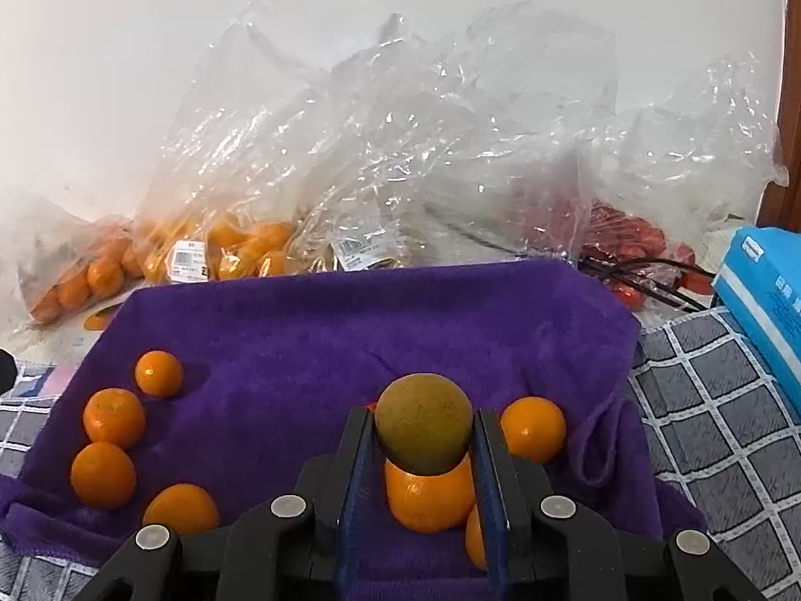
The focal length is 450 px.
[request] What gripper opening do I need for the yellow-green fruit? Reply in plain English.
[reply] The yellow-green fruit is approximately 2.4 cm in width.
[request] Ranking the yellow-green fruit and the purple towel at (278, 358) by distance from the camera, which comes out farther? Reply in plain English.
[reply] Ranking the yellow-green fruit and the purple towel at (278, 358) by depth, the farther comes out as the purple towel.
